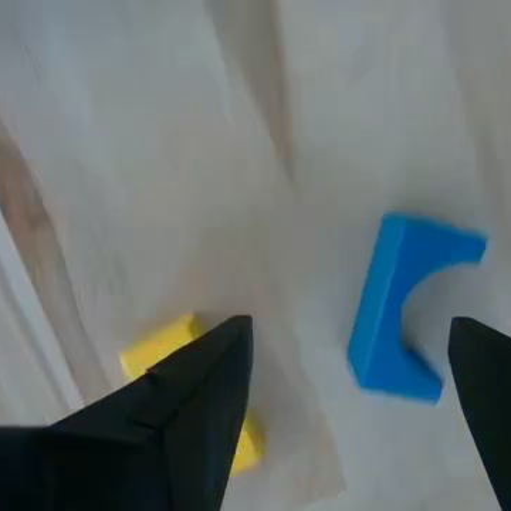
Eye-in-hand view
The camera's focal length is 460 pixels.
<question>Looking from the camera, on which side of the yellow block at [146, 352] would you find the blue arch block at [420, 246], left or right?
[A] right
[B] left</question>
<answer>A</answer>
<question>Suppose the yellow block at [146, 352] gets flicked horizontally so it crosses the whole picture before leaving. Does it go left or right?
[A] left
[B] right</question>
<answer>B</answer>
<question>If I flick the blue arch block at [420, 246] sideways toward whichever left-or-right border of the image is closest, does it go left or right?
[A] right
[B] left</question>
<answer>A</answer>
